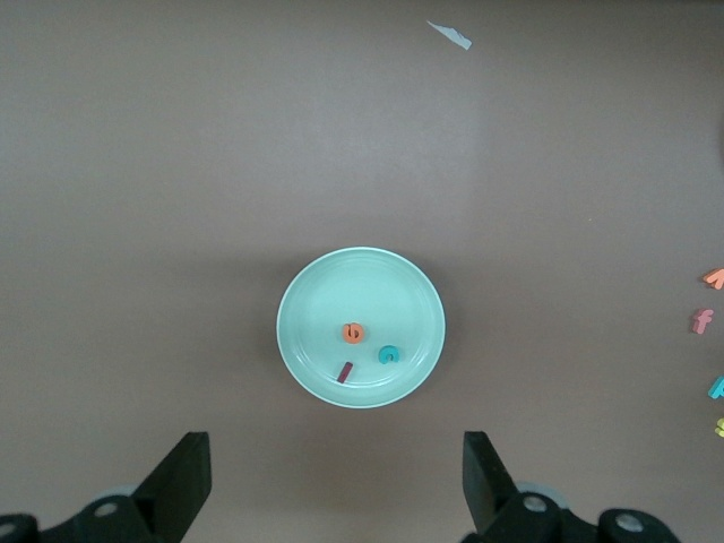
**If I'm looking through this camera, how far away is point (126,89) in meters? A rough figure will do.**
roughly 0.49 metres

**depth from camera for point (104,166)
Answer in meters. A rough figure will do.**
roughly 0.50 metres

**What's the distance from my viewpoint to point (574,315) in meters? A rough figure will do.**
roughly 0.55 metres

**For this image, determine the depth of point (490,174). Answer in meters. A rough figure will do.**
roughly 0.51 metres

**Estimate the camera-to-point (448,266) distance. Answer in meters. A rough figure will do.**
roughly 0.53 metres

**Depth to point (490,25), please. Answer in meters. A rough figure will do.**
roughly 0.48 metres

